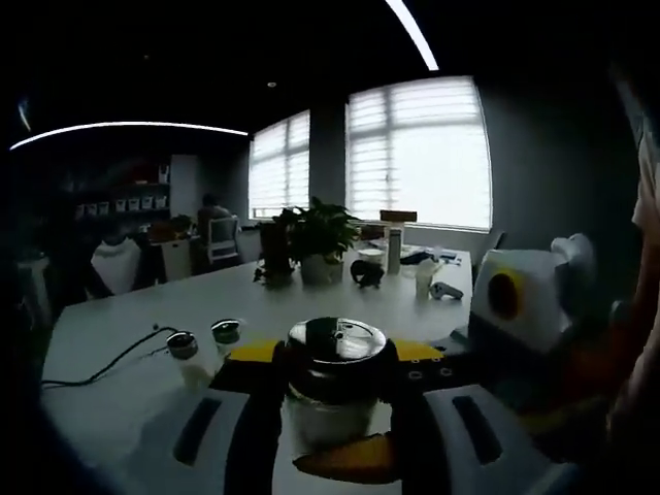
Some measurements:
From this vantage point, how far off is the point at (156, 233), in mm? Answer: Maybe 2065mm.
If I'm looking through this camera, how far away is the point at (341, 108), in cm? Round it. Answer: Close to 250cm.
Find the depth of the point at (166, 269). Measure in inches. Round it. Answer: Around 80in.
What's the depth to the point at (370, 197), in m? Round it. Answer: It's roughly 2.54m from the lens.
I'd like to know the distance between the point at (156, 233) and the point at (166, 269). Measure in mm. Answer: Roughly 510mm in a straight line.
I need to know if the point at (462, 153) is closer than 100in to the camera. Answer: yes
